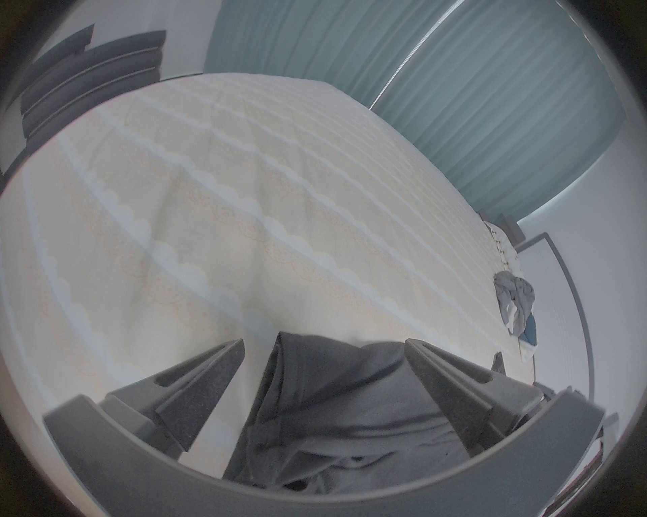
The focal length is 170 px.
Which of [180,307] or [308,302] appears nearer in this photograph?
[180,307]

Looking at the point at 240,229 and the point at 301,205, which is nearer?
the point at 240,229

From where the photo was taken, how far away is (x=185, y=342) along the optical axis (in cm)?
8.5

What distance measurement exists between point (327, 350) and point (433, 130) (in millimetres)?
1558

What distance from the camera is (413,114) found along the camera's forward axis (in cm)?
94.9

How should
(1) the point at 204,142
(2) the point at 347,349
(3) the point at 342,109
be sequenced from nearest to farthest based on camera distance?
1. (2) the point at 347,349
2. (1) the point at 204,142
3. (3) the point at 342,109

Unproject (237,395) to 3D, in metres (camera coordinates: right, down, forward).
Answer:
(-0.053, 0.086, 0.085)

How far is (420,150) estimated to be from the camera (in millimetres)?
1128

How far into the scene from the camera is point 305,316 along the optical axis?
5.19 inches

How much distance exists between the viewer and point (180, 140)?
146mm

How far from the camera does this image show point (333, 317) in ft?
0.468

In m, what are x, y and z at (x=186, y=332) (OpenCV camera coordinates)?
(-0.085, 0.047, 0.088)

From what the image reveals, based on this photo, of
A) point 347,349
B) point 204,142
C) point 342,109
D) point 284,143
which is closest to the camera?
point 347,349

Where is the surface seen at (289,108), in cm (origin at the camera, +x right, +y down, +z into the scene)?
(-7.3, -33.2, 30.9)

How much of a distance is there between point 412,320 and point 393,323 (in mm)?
35

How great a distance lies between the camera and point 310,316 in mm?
134

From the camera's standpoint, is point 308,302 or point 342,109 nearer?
point 308,302

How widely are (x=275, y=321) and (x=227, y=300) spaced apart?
3.6 centimetres

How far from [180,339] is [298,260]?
0.107 metres

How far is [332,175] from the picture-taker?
24.0 centimetres

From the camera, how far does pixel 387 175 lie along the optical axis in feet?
1.142

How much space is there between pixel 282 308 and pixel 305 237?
0.072 metres

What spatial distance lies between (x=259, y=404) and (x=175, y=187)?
18.4cm
